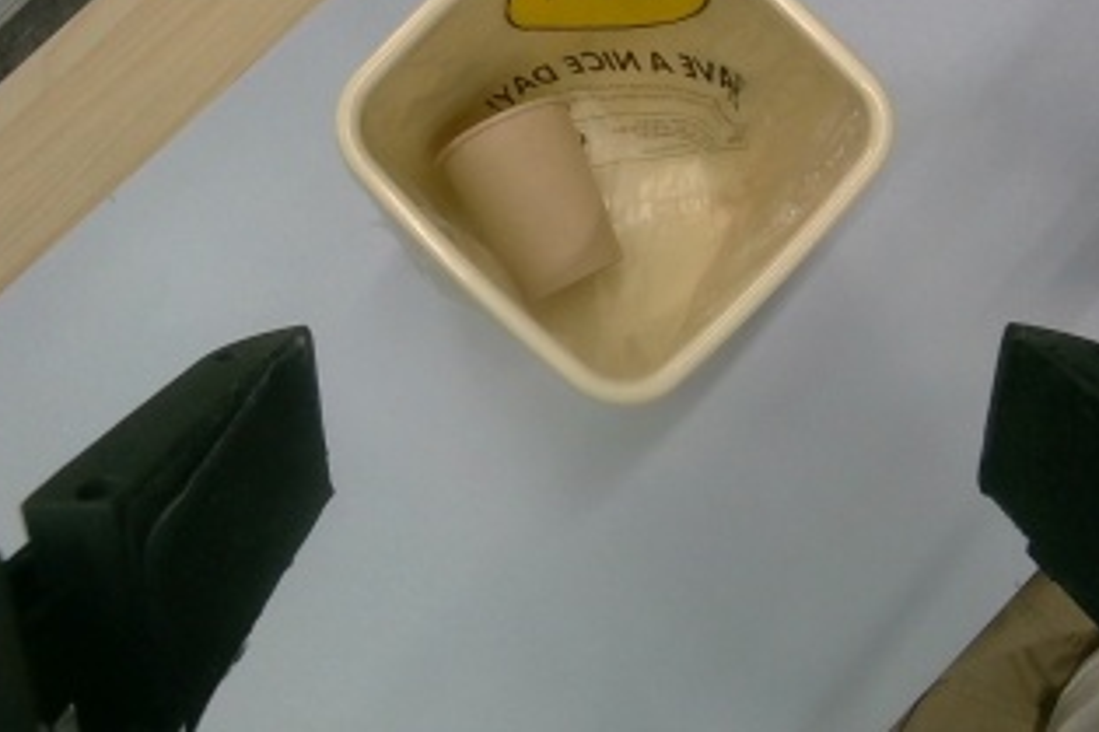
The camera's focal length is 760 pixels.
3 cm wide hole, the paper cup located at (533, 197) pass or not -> no
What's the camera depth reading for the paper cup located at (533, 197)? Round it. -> approximately 34 cm
